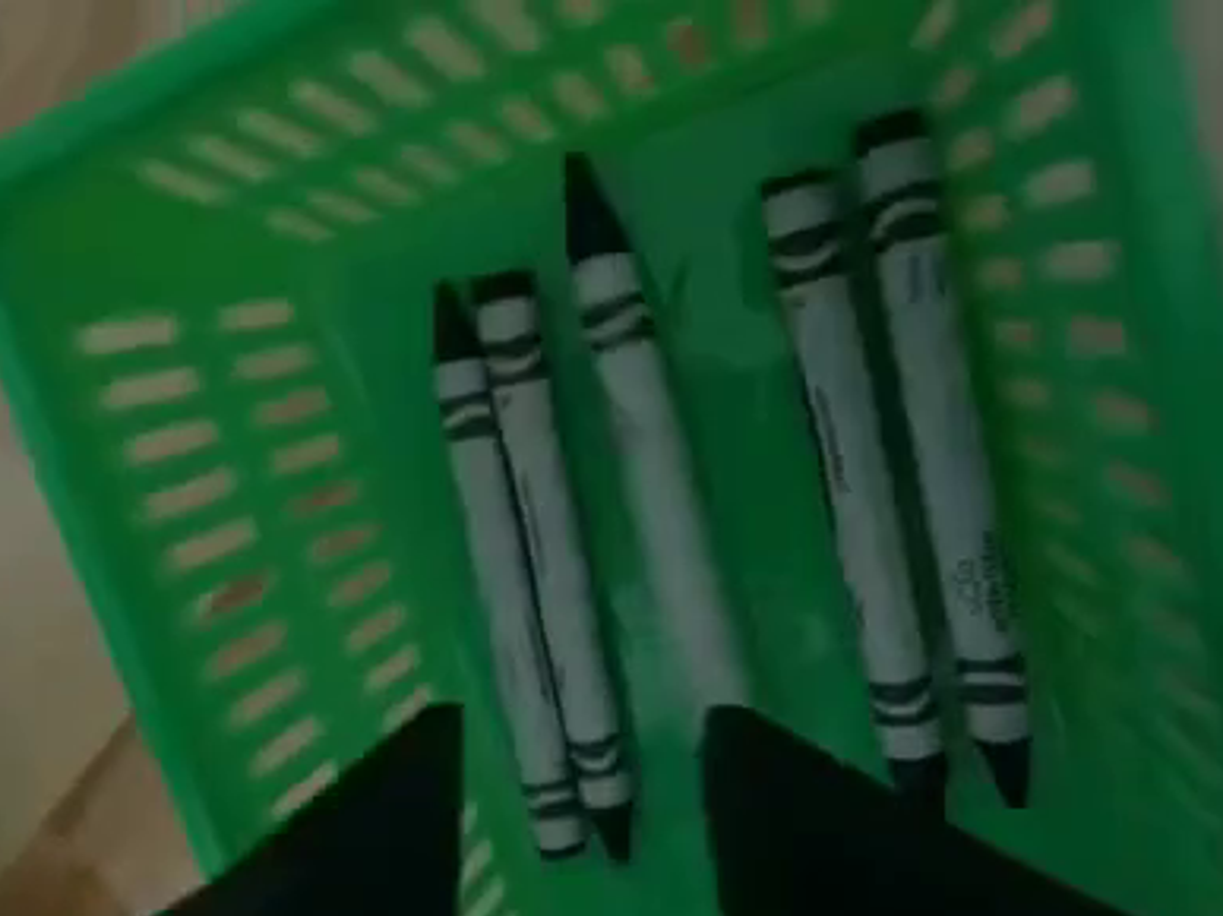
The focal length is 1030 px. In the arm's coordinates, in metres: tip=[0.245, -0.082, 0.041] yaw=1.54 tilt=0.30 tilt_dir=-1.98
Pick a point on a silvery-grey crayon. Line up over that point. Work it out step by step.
Silvery-grey crayon: at (500, 566)
Spot straight below the gripper: (652, 635)
Error right in the picture ≈ -0.022 m
Error up in the picture ≈ 0.009 m
Picture right, in the arm's axes = (cos(yaw), sin(yaw)) = (cos(1.54), sin(1.54)) = (0.031, 1.000)
Picture up, in the arm's axes = (-sin(yaw), cos(yaw)) = (-1.000, 0.031)
Move = error right · picture right + error up · picture up = -0.022 · (0.031, 1.000) + 0.009 · (-1.000, 0.031) = (-0.010, -0.022) m
New position = tip + move = (0.245, -0.082) + (-0.010, -0.022) = (0.235, -0.104) m
Distance to move = √((-0.010)² + (-0.022)²) = 0.024 m
Lined up to begin with (within 0.02 m)? 0.024 ≥ 0.02, so no
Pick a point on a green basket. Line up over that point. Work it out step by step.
Green basket: at (213, 232)
Spot straight below the gripper: (652, 635)
Error right in the picture ≈ -0.055 m
Error up in the picture ≈ 0.056 m
Picture right, in the arm's axes = (cos(yaw), sin(yaw)) = (cos(1.54), sin(1.54)) = (0.031, 1.000)
Picture up, in the arm's axes = (-sin(yaw), cos(yaw)) = (-1.000, 0.031)
Move = error right · picture right + error up · picture up = -0.055 · (0.031, 1.000) + 0.056 · (-1.000, 0.031) = (-0.058, -0.053) m
New position = tip + move = (0.245, -0.082) + (-0.058, -0.053) = (0.187, -0.135) m
Distance to move = √((-0.058)² + (-0.053)²) = 0.079 m
Lined up to begin with (within 0.02 m)? 0.079 ≥ 0.02, so no
